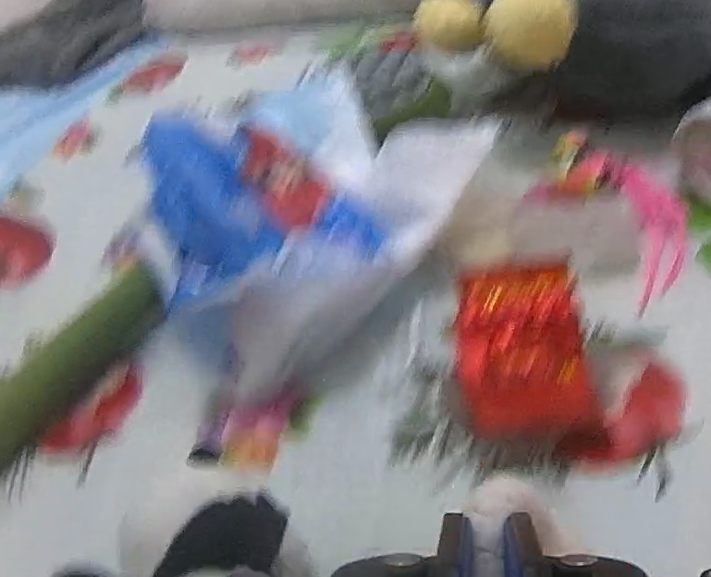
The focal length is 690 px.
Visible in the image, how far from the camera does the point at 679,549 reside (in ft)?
0.67

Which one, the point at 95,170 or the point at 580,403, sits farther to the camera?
the point at 95,170

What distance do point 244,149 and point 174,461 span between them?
16.3 centimetres

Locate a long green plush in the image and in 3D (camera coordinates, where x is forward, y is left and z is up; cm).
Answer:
(26, 395), at (31.6, 16.8, -4.8)

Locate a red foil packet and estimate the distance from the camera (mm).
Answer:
(525, 358), 270 mm

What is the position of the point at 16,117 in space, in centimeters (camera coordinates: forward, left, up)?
(68.0, 38.0, 19.3)

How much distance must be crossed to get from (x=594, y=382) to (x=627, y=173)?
0.13 metres

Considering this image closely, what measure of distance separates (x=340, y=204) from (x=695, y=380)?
0.18 m

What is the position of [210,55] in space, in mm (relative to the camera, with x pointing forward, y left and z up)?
(633, 146, 226)

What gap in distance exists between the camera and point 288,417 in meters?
0.29

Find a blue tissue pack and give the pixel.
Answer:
[266,201]

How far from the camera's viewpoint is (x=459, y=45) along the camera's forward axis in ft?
1.40

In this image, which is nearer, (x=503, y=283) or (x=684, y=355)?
(x=684, y=355)

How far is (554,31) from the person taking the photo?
332 mm

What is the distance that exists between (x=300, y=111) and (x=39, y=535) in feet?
0.90

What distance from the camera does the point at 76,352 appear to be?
33.2 cm

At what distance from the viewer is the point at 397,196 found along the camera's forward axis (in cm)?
32.3

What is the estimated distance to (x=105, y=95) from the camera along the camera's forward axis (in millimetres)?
593

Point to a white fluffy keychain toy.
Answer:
(493, 510)

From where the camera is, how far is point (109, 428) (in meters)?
0.31

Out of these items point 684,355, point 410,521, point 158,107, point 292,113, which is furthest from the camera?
point 158,107

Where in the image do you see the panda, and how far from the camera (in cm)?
(220, 543), 16.6 cm
